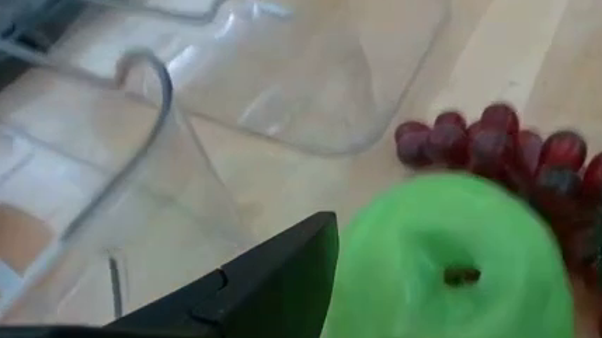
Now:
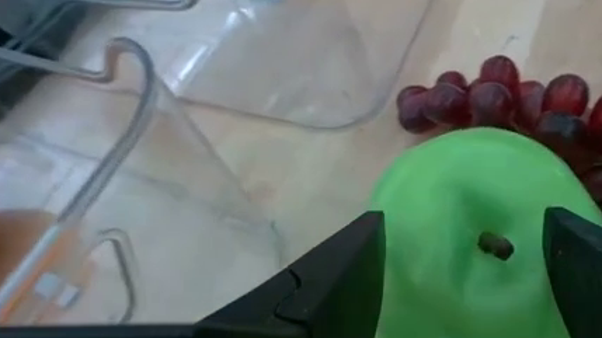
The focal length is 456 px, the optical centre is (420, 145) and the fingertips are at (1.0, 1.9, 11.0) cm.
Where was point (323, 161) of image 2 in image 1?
[316, 185]
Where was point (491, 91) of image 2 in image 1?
[492, 139]
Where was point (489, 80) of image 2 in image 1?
[490, 127]
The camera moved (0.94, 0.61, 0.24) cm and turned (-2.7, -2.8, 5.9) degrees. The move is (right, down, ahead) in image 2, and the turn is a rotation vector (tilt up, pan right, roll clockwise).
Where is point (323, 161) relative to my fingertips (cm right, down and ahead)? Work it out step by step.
Same point in image 1: (316, 185)
Lens distortion: small
Corrected for the turn = (316, 185) rotated by (2.7, 2.8, -5.9) degrees = (343, 172)
Parallax in x = 343 - 323 = 20 px
Pixels from centre = 343 - 420 = -77 px
Depth = (focal length * move right - pixels from centre * move ahead) / parallax = (456 * 0.94 - (-77) * 0.24) / 20 = (428.64 - (-18.48)) / 20 = 447.12 / 20 = 22.4 cm
Right of the camera = (x - centre x) * depth / focal length = (323 - 420) * 22.4 / 456 = -4.8 cm
Down from the camera = (y - centre y) * depth / focal length = (161 - 145) * 22.4 / 456 = 0.8 cm
From the fingertips = (right, down, depth) - fingertips = (-4.8, 0.8, 22.4) - (1.0, 1.9, 11.0) = (-5.8, -1.1, 11.4) cm
Between the fingers? no
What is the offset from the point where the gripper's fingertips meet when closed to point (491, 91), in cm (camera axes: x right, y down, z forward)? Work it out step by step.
Same point in image 1: (492, 139)
Lens distortion: small
Corrected for the turn = (492, 139) rotated by (2.7, 2.8, -5.9) degrees = (513, 109)
Parallax in x = 513 - 491 = 22 px
Pixels from centre = 513 - 420 = 93 px
Depth = (focal length * move right - pixels from centre * move ahead) / parallax = (456 * 0.94 - 93 * 0.24) / 22 = (428.64 - 22.32) / 22 = 406.32 / 22 = 18.5 cm
Right of the camera = (x - centre x) * depth / focal length = (491 - 420) * 18.5 / 456 = 2.9 cm
Down from the camera = (y - centre y) * depth / focal length = (91 - 145) * 18.5 / 456 = -2.2 cm
From the fingertips = (right, down, depth) - fingertips = (2.9, -2.2, 18.5) - (1.0, 1.9, 11.0) = (1.9, -4.1, 7.5) cm
Between the fingers? no
